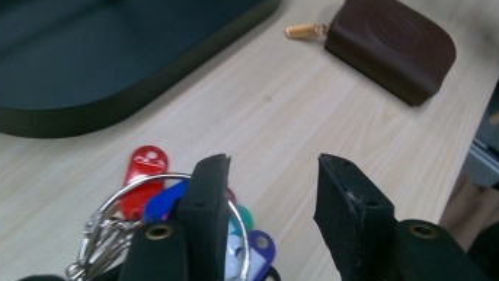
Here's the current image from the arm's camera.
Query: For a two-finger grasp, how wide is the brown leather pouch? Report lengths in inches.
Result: 3.9
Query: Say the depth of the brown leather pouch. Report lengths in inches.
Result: 10.2
